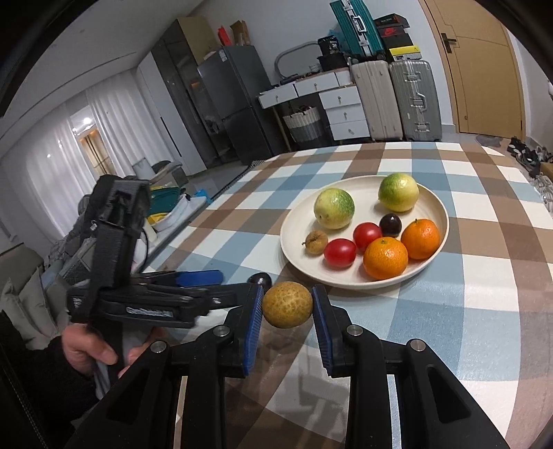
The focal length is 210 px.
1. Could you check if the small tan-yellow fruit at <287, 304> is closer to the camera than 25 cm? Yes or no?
yes
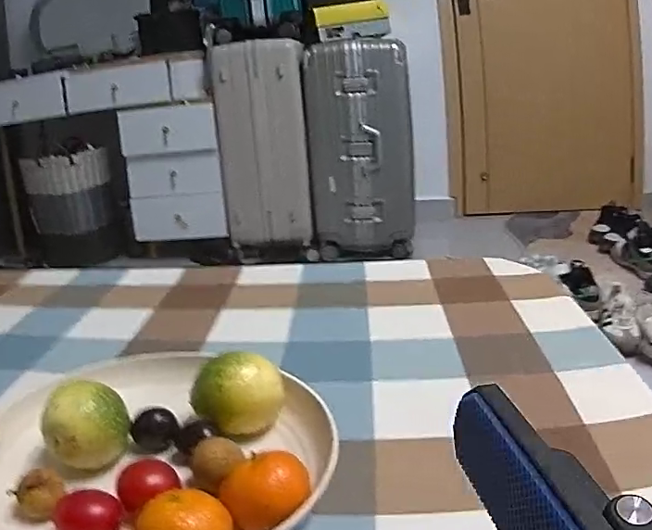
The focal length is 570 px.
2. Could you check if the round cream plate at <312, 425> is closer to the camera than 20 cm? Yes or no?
no
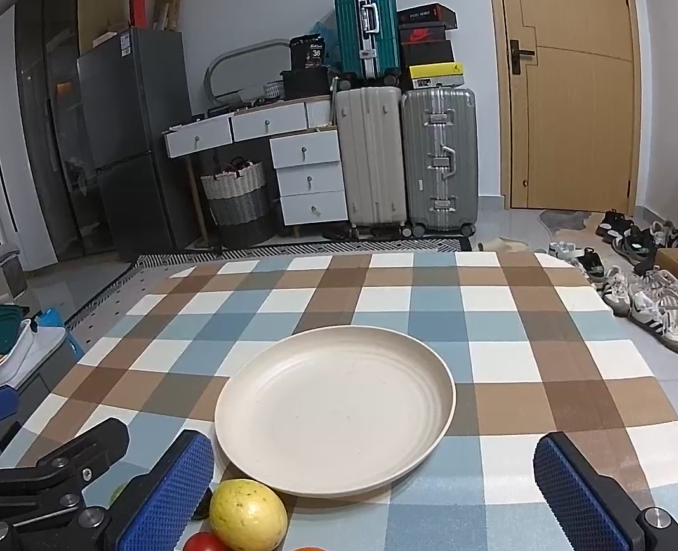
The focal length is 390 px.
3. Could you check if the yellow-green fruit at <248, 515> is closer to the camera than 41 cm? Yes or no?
yes
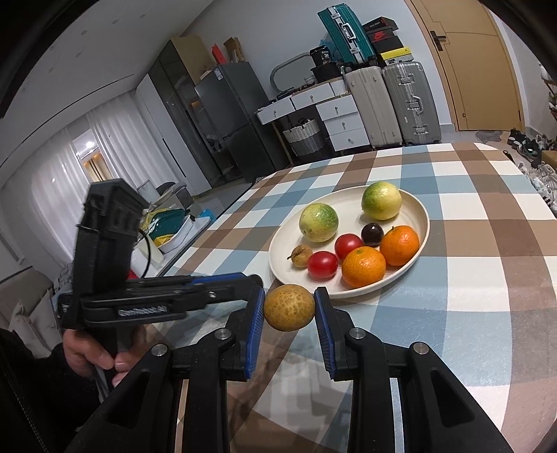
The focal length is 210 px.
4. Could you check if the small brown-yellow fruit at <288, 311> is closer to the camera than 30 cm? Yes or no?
yes
